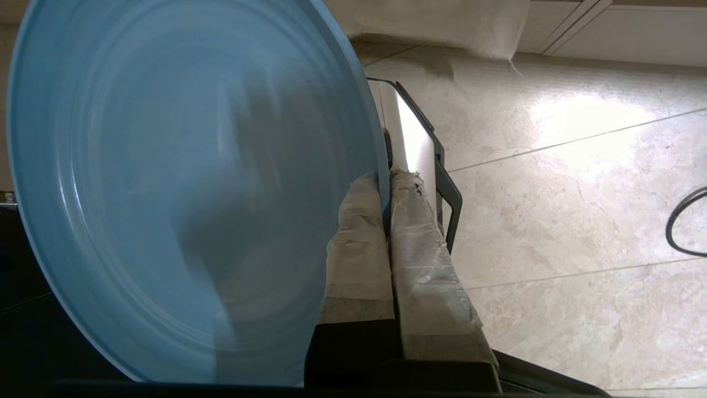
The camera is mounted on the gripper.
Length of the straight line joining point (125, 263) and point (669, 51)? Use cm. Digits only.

86.9

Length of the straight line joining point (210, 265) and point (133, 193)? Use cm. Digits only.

5.5

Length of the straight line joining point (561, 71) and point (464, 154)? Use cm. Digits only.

28.5

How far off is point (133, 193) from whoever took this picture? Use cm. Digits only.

18.6

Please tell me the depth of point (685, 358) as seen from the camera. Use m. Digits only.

0.871

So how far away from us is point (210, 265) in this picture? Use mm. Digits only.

187

